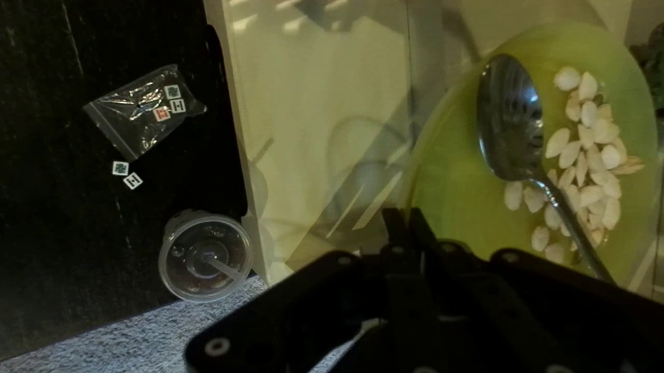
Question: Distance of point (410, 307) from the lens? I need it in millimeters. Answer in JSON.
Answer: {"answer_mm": 91}

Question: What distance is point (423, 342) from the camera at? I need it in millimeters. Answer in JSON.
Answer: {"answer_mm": 77}

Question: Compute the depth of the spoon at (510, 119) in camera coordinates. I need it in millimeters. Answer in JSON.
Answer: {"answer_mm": 185}

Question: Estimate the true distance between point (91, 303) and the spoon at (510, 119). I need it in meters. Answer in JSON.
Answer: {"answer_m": 0.52}

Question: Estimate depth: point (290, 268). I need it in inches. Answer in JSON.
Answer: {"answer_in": 19}

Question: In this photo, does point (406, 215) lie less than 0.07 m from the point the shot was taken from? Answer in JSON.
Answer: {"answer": false}

